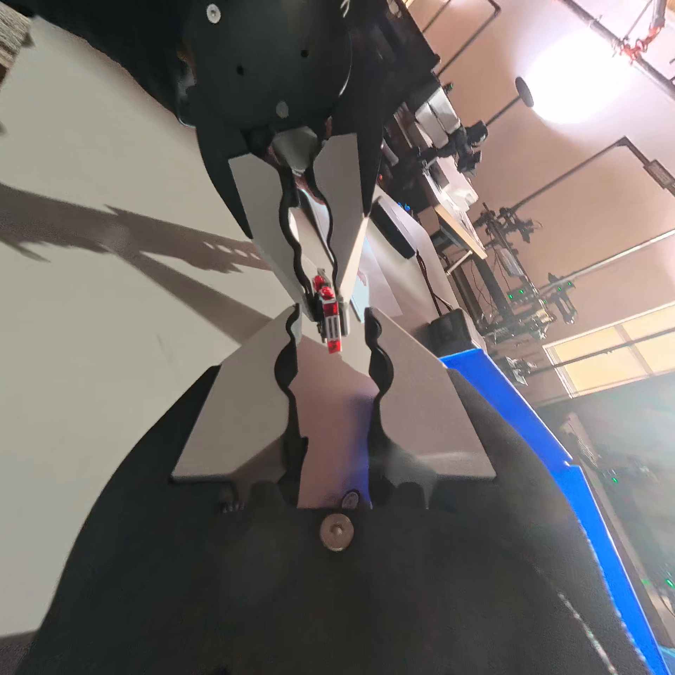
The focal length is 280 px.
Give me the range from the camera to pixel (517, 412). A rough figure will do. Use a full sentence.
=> Along the camera's viewing axis, pixel (517, 412) is 33cm out.
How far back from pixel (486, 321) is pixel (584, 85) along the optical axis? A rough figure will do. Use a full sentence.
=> The depth gap between pixel (486, 321) and the farther pixel (584, 85) is 47cm.
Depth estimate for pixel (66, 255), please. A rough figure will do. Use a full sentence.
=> Seen from the camera, pixel (66, 255) lies at a depth of 15cm.
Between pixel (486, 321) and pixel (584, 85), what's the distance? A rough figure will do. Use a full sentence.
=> The segment joining pixel (486, 321) and pixel (584, 85) has a length of 316cm.
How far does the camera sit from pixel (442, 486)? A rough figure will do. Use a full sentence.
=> From the lens, pixel (442, 486) is about 6cm away.
